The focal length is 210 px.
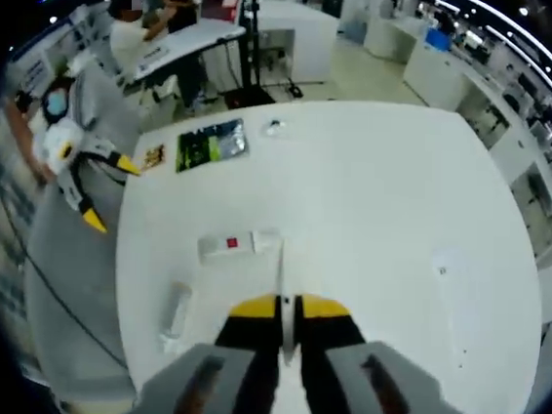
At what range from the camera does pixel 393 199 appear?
0.34 metres

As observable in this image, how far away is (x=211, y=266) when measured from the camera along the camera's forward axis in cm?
29.2

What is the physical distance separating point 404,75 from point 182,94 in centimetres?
263.6

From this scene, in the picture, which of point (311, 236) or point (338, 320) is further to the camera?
point (311, 236)

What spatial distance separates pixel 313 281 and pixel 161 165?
0.37 meters

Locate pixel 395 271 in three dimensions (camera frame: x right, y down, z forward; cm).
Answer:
(19.3, 10.8, 28.0)

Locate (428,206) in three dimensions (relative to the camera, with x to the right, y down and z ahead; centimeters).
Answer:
(31.2, 0.0, 33.5)

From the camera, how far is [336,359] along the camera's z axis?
48 mm

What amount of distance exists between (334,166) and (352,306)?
9.97 inches

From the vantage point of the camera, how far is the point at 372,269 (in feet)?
0.94

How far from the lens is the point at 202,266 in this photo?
0.29 m

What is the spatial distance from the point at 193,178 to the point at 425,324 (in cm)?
49.8

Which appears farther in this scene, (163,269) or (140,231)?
(140,231)

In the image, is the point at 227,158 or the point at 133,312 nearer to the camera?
the point at 133,312

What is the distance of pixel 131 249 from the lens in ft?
0.98

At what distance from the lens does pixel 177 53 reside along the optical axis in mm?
307

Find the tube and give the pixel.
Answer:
(280,269)

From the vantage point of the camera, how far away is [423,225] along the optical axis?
31.7cm
